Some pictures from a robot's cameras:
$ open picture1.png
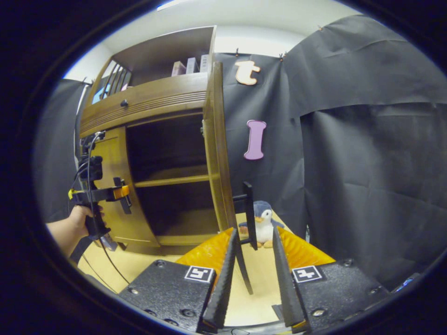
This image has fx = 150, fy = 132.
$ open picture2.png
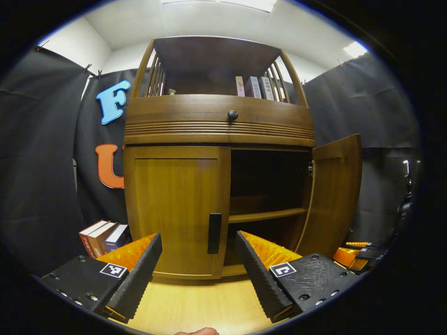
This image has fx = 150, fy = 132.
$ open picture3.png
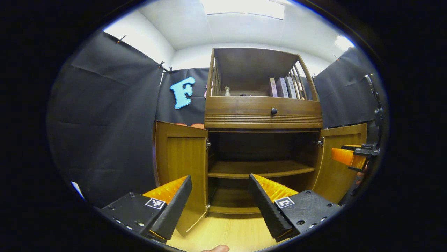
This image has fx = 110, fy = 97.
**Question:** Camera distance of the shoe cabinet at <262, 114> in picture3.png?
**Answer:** Approximately 397 millimetres.

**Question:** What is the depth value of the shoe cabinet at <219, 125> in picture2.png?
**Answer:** 335 millimetres from the camera.

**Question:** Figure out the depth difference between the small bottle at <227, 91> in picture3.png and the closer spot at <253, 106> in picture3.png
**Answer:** It's 370 millimetres deeper.

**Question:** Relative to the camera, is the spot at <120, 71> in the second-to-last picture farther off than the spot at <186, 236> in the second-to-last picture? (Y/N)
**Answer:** Y.

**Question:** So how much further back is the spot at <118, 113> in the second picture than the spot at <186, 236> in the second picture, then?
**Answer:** Looks like 304 millimetres.

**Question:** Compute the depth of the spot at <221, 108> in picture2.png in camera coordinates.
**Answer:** Around 337 millimetres.

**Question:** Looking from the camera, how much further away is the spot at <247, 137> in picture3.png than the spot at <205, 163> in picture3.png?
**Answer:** The gap is 281 millimetres.

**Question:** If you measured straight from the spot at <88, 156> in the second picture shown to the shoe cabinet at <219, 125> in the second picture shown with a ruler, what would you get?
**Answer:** roughly 804 millimetres

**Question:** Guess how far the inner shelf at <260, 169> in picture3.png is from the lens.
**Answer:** The inner shelf at <260, 169> in picture3.png sits about 462 millimetres away.

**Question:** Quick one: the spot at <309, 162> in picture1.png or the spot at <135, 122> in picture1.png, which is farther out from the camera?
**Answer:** The spot at <309, 162> in picture1.png, I'd say.

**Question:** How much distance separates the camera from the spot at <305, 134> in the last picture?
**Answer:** About 484 millimetres from the camera.

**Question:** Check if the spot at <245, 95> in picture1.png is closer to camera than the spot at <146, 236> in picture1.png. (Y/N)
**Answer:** N.

